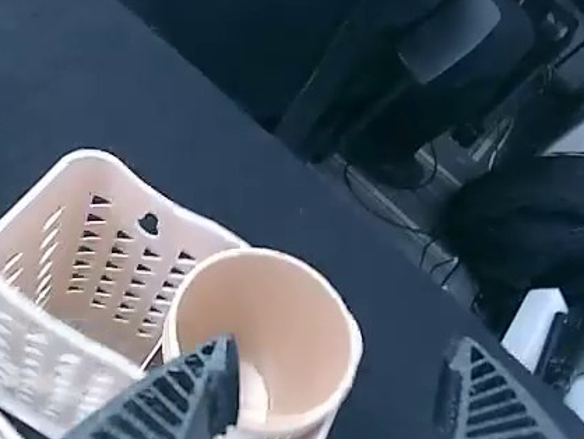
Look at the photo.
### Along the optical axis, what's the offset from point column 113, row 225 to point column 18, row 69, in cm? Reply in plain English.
Around 11.8 cm, I think.

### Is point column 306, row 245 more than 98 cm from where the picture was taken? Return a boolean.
false

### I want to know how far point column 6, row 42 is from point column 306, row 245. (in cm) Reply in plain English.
Roughly 25.2 cm.

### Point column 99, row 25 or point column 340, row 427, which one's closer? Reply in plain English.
Point column 340, row 427 is in front.

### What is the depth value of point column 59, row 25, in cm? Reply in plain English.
It's roughly 46.4 cm from the lens.

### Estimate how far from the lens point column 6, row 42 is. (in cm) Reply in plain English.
The depth is 44.1 cm.

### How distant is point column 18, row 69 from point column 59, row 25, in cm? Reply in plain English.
Just about 5.1 cm.

